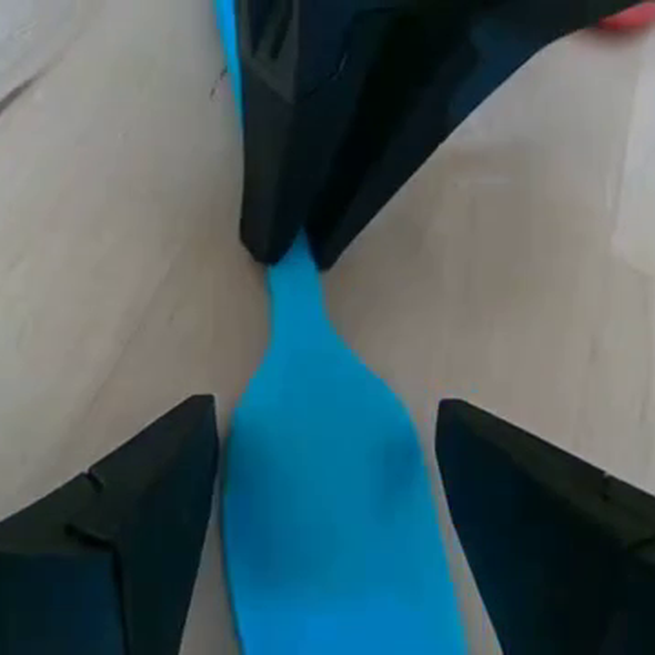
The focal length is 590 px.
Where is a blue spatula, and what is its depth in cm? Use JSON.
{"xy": [337, 566], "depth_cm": 10.7}
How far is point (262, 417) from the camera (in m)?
0.114
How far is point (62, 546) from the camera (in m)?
0.057
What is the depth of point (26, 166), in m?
0.126
